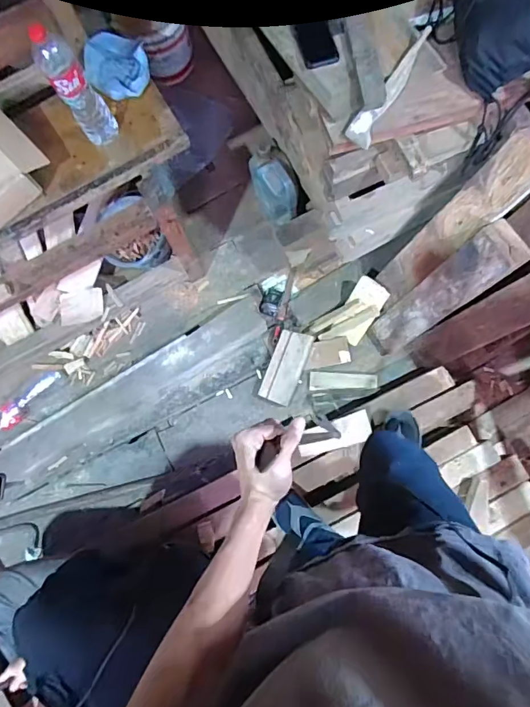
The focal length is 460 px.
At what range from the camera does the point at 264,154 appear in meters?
1.42

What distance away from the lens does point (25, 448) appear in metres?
1.47

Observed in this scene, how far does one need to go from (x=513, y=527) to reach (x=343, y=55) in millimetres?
1279

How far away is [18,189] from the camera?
110.3 centimetres

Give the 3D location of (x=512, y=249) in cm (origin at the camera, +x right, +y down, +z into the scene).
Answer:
(60.0, -25.3, 110.8)

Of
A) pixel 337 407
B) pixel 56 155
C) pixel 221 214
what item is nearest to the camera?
pixel 56 155

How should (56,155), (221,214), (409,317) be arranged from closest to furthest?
(56,155) < (409,317) < (221,214)

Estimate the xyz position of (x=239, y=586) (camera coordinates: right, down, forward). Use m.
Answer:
(-0.025, 0.228, 0.446)

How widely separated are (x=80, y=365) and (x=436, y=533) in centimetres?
136.9

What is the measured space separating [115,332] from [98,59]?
0.80 m

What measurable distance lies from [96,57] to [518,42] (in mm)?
1003

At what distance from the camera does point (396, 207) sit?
1235mm

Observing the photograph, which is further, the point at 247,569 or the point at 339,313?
the point at 339,313

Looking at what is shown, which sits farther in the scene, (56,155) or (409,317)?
(409,317)

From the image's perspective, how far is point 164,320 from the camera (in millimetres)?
1613

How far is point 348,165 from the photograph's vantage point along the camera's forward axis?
1053 millimetres

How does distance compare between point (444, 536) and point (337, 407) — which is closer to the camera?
point (444, 536)

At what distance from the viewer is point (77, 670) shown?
2.727 feet

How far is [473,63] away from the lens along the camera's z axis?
3.036 ft

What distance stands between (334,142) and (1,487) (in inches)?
55.41

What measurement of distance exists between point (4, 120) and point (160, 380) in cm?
82.3

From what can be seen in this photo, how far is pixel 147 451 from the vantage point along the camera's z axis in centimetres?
154.6

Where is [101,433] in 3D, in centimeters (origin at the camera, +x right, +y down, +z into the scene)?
(-54.2, 26.6, 151.4)
